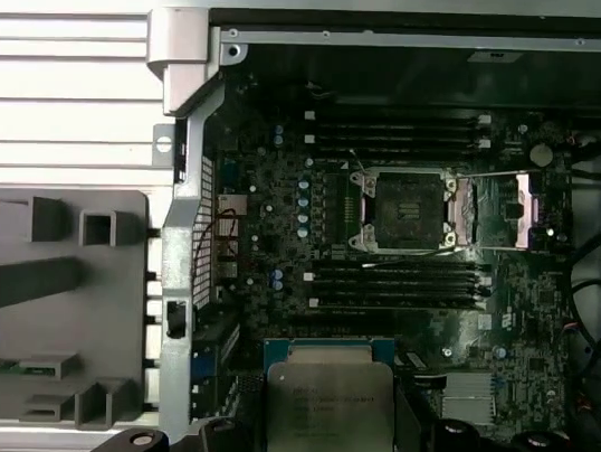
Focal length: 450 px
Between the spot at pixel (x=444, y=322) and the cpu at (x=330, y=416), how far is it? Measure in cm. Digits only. 26.2
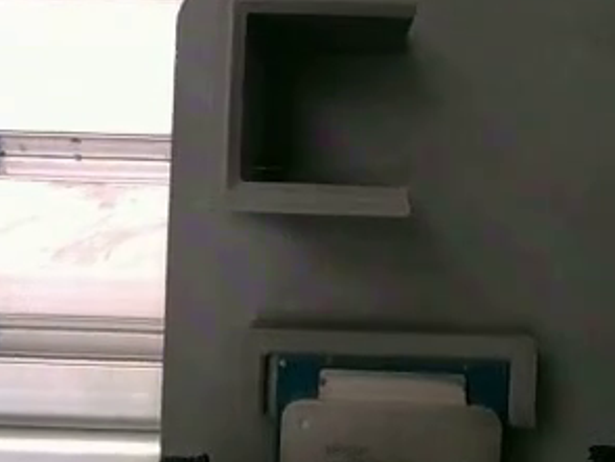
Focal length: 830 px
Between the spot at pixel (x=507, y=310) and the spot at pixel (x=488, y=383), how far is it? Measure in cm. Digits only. 1.8
